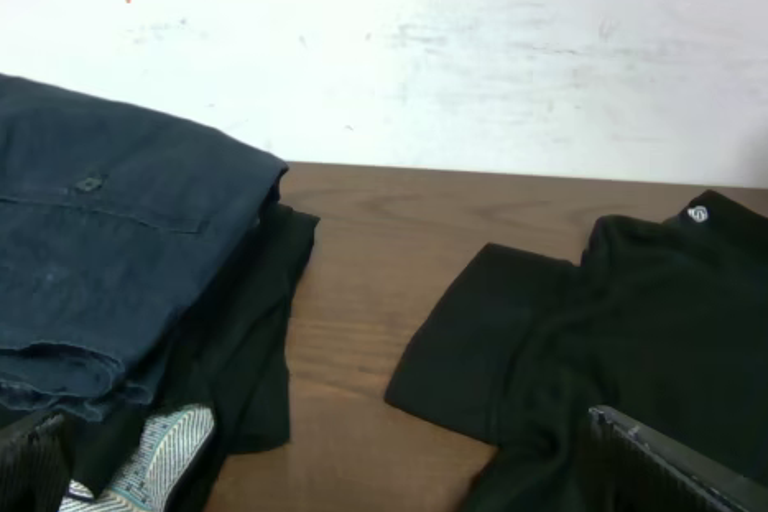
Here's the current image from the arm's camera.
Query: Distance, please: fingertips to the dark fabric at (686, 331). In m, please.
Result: About 0.383 m.
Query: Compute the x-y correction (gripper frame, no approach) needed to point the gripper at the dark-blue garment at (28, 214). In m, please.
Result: Left: 0.152 m, then down: 0.032 m.
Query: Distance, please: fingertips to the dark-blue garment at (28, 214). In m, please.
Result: About 0.238 m.
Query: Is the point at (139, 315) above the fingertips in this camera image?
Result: Yes.
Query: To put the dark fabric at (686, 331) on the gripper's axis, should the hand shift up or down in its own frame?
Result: Down.
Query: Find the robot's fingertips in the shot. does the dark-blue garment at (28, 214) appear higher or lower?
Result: Higher.
